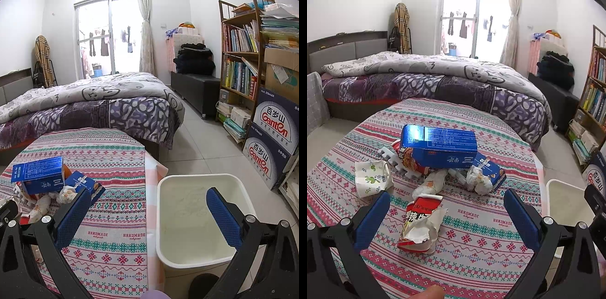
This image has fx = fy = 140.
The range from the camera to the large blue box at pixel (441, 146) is 10.3 inches.
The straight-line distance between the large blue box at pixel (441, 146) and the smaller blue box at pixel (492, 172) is 5.3 inches.
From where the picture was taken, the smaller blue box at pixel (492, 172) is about 12.2 inches away.
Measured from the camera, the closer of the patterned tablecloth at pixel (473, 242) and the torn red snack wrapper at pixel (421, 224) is the torn red snack wrapper.
